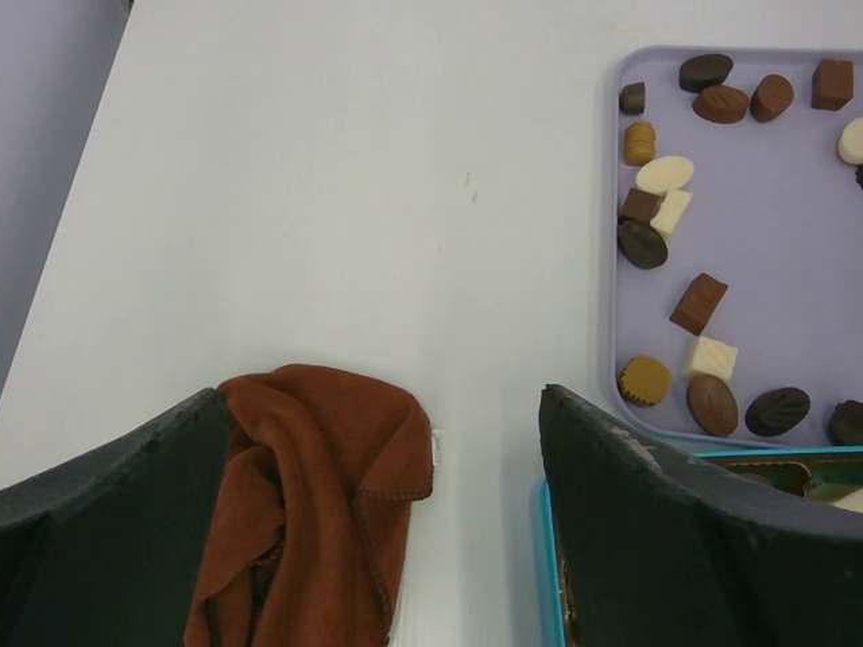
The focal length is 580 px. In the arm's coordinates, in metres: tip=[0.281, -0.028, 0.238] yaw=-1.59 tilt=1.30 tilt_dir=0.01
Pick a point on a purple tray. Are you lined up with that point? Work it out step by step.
Purple tray: at (831, 262)
Spot straight below the gripper: (430, 505)
Error right in the picture ~ 0.269 m
Error up in the picture ~ 0.145 m
Picture right, in the arm's axes = (cos(yaw), sin(yaw)) = (cos(-1.59), sin(-1.59)) = (-0.019, -1.000)
Picture up, in the arm's axes = (-sin(yaw), cos(yaw)) = (1.000, -0.019)
Move = error right * picture right + error up * picture up = 0.269 * (-0.019, -1.000) + 0.145 * (1.000, -0.019) = (0.140, -0.272) m
Target = tip + move = (0.281, -0.028) + (0.140, -0.272) = (0.421, -0.300) m
Distance to move = sqrt(0.140**2 + (-0.272)**2) = 0.306 m
Lined up (within 0.02 m)? 0.306 >= 0.02, so no
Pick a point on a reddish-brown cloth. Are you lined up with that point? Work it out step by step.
Reddish-brown cloth: at (326, 477)
Spot straight below the gripper: (430, 505)
Error right in the picture ~ -0.057 m
Error up in the picture ~ 0.014 m
Picture right, in the arm's axes = (cos(yaw), sin(yaw)) = (cos(-1.59), sin(-1.59)) = (-0.019, -1.000)
Picture up, in the arm's axes = (-sin(yaw), cos(yaw)) = (1.000, -0.019)
Move = error right * picture right + error up * picture up = -0.057 * (-0.019, -1.000) + 0.014 * (1.000, -0.019) = (0.015, 0.057) m
Target = tip + move = (0.281, -0.028) + (0.015, 0.057) = (0.296, 0.029) m
Distance to move = sqrt(0.015**2 + 0.057**2) = 0.059 m
Lined up (within 0.02 m)? 0.059 >= 0.02, so no
